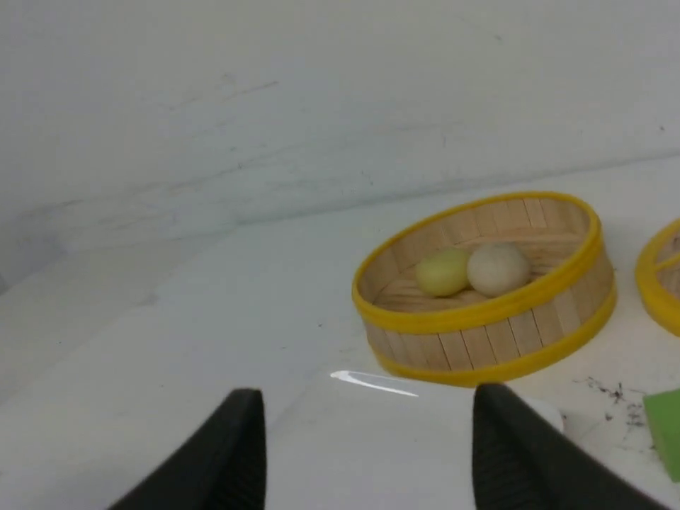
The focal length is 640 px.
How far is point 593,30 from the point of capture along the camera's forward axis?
0.73 metres

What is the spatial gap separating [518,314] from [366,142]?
1.799 ft

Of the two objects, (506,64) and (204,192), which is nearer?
(506,64)

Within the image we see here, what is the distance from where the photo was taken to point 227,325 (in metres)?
0.81

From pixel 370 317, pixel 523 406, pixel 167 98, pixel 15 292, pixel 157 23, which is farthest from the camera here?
pixel 15 292

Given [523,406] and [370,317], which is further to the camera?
[370,317]

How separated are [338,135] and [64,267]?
0.84 meters

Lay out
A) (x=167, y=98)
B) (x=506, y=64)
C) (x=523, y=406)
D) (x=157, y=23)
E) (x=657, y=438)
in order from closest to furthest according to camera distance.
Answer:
(x=523, y=406)
(x=657, y=438)
(x=506, y=64)
(x=157, y=23)
(x=167, y=98)

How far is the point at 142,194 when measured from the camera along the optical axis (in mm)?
1328

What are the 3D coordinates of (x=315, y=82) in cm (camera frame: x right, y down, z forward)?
(-3.7, -25.9, 97.0)

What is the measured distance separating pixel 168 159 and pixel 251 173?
200 mm

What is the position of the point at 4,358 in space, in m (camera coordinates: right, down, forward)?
(-0.539, 0.167, 1.037)

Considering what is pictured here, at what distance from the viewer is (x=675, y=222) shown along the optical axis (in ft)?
1.88

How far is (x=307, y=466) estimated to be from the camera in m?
0.48

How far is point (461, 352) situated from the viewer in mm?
493

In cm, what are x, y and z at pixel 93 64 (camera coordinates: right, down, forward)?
(-45.7, -35.3, 120.6)

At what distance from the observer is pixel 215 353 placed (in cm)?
74.8

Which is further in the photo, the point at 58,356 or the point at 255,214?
the point at 255,214

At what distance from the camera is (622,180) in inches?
29.45

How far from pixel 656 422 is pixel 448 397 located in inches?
5.99

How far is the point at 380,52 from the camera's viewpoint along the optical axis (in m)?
0.89

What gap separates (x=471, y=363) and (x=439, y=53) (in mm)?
490

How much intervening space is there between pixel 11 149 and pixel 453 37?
3.747 ft
